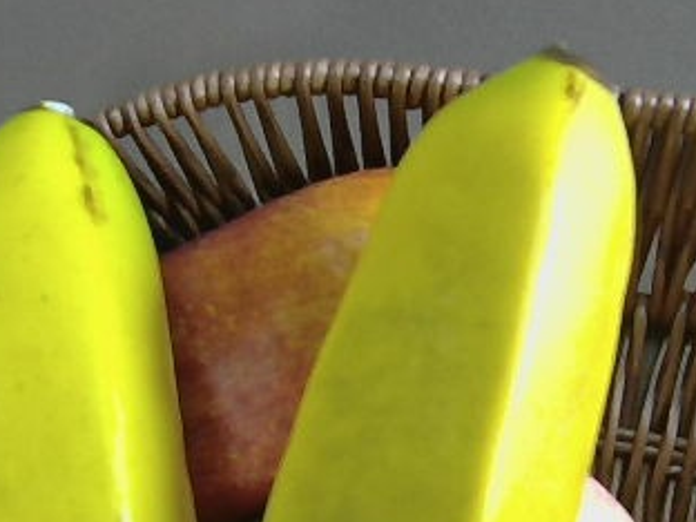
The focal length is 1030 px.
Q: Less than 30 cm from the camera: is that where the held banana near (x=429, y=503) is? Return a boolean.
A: True
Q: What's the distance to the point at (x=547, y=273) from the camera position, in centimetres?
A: 13.2
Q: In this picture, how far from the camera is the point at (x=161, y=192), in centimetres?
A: 22.9
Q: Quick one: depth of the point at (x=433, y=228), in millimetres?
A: 141
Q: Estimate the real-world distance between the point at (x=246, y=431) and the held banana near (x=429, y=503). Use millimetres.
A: 55
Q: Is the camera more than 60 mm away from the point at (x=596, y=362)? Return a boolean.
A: True
